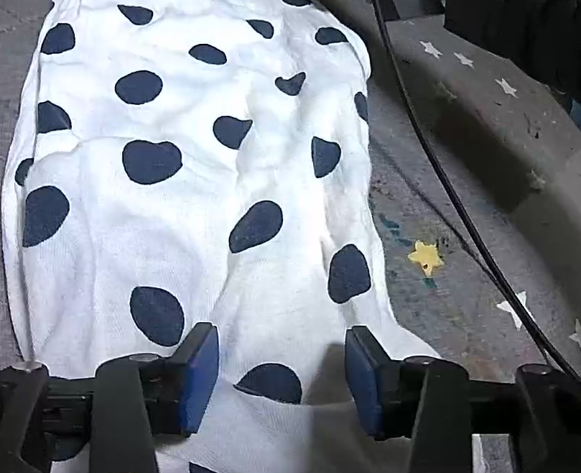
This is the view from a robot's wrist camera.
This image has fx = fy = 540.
From the camera's viewpoint, is pixel (191,23) closer in than pixel (32,340)?
nope

Tell me how far into the scene pixel (510,2) sits, measured from the camera.
The distance from the camera to pixel (510,2) is 10.5 inches.

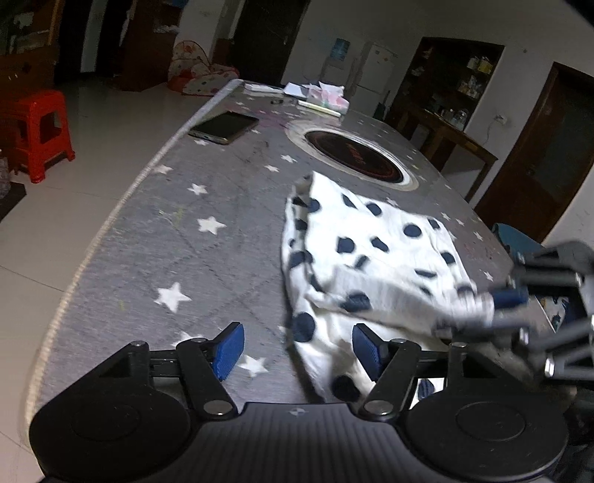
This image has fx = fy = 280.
From the camera's viewpoint, is pixel (341,128) closer in than pixel (256,338)?
nope

Tell me how far into the scene pixel (90,345) sits, measured from the camera.
The distance from the camera to pixel (90,345) is 5.4 inches.

